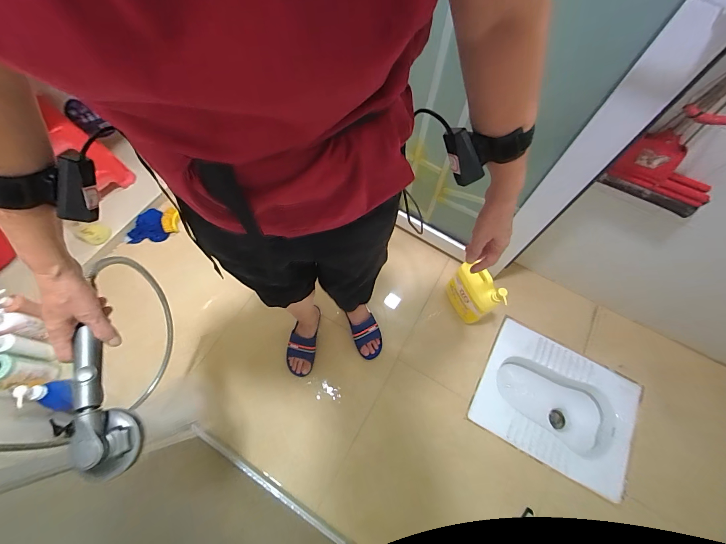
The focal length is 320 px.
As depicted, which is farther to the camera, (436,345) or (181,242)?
(181,242)

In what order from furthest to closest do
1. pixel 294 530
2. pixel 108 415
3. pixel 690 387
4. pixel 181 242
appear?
pixel 181 242 → pixel 690 387 → pixel 294 530 → pixel 108 415

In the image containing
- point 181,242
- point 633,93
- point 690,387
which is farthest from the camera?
point 181,242

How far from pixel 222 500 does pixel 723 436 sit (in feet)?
4.520

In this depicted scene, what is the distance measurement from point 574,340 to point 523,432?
383 mm

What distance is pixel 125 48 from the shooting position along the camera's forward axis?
0.167 m

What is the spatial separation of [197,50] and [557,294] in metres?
1.323

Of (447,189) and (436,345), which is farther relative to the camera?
(436,345)

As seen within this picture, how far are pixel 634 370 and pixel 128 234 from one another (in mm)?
1933

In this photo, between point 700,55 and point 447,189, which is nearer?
point 700,55

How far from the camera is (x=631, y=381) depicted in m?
1.098

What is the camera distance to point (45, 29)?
0.158 m

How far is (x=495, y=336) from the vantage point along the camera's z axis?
1181mm

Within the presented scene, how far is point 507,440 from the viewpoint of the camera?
40.24 inches

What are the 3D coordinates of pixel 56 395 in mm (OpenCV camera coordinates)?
(-856, 346, 896)

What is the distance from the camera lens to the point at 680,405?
99.1 cm

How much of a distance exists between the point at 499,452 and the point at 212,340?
103.5 centimetres

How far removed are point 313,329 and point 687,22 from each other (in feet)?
3.547

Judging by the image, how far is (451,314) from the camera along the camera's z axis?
1191 mm

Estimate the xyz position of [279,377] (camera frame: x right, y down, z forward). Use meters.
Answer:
(-0.289, 0.366, 1.112)

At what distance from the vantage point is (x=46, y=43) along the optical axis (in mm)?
164

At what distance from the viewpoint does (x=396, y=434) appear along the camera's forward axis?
1027 millimetres

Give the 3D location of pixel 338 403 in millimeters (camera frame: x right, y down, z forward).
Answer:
(-81, 442, 1075)
